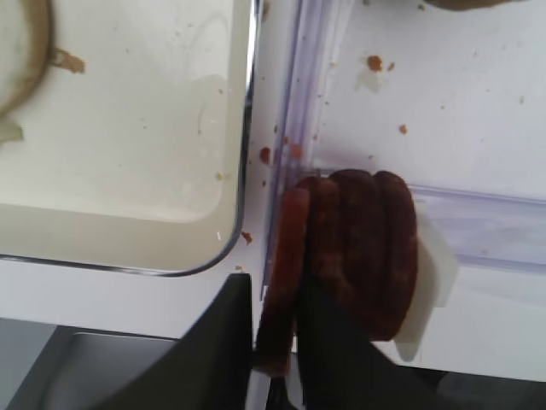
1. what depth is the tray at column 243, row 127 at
Approximately 14.2 centimetres
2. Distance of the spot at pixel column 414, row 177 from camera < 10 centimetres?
No
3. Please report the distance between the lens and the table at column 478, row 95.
Approximately 15.7 centimetres
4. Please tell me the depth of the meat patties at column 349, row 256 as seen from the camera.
Approximately 12.5 centimetres
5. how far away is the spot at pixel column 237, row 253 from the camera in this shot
Approximately 19.3 centimetres
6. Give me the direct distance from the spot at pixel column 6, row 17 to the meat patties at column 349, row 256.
Approximately 13.3 centimetres
